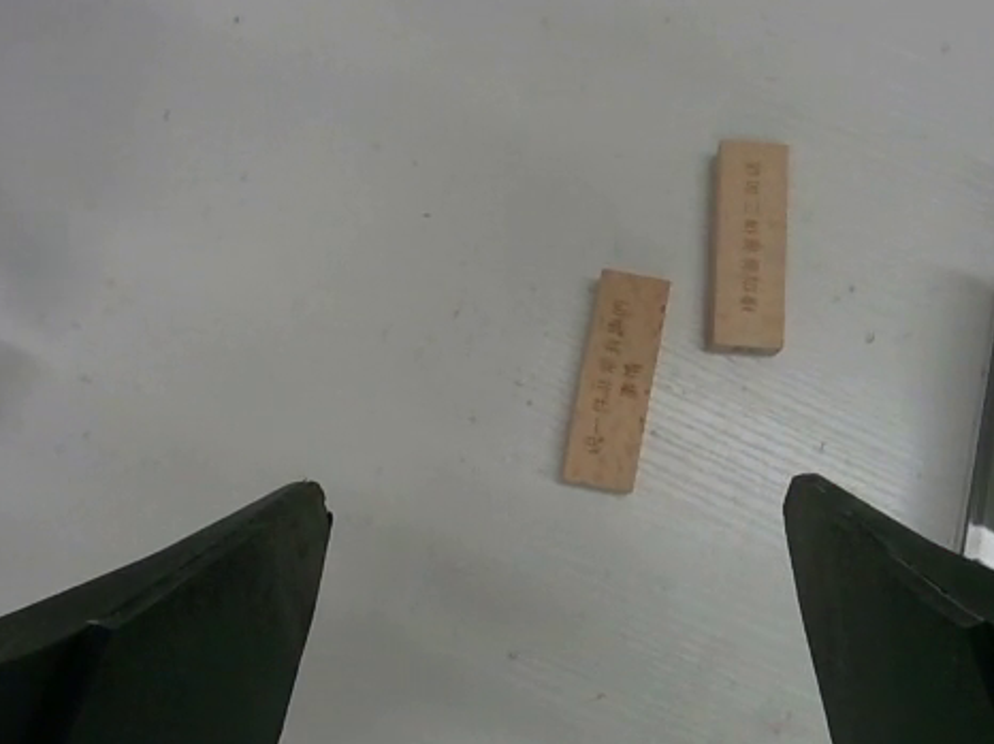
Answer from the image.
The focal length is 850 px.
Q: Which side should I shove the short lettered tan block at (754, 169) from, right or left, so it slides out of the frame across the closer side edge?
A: Left.
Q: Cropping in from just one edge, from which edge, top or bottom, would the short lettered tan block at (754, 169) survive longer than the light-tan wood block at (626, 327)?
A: Bottom.
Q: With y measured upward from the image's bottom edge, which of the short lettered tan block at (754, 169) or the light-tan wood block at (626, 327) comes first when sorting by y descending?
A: The short lettered tan block.
